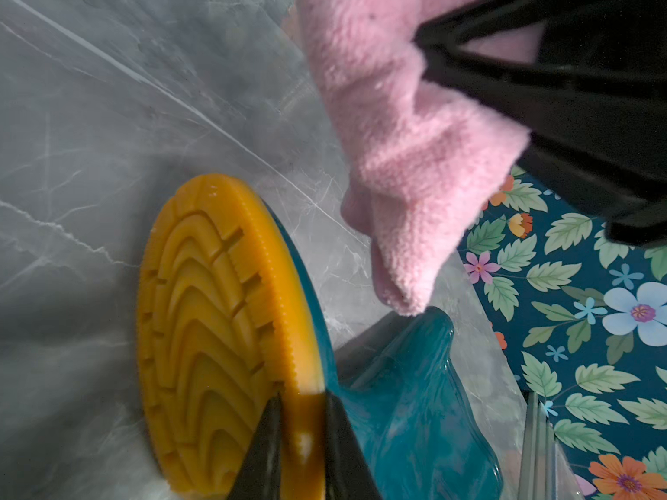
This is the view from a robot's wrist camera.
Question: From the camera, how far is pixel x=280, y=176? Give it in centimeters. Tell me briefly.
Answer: The estimated depth of pixel x=280, y=176 from the camera is 20.3cm.

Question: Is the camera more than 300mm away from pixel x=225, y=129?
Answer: Nope

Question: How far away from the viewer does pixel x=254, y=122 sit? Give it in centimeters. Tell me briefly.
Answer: Pixel x=254, y=122 appears at a camera distance of 20.1cm.

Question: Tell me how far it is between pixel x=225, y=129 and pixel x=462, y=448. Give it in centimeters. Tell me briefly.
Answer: Between pixel x=225, y=129 and pixel x=462, y=448, the distance is 31.5cm.

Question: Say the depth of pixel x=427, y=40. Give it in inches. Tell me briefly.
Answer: From the viewpoint of this photo, pixel x=427, y=40 is 3.4in away.

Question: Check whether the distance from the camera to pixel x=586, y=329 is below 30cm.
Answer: Nope

